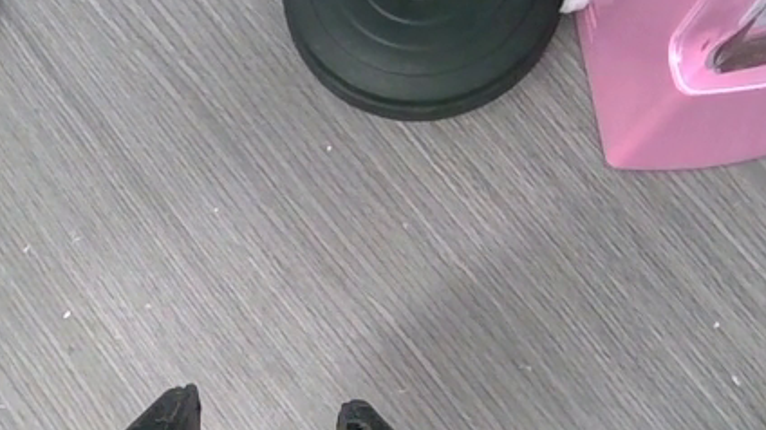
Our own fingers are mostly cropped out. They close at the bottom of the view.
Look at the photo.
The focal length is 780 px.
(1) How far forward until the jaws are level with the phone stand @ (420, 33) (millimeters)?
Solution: 196mm
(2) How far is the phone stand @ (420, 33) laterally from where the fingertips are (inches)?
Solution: 2.2in to the right
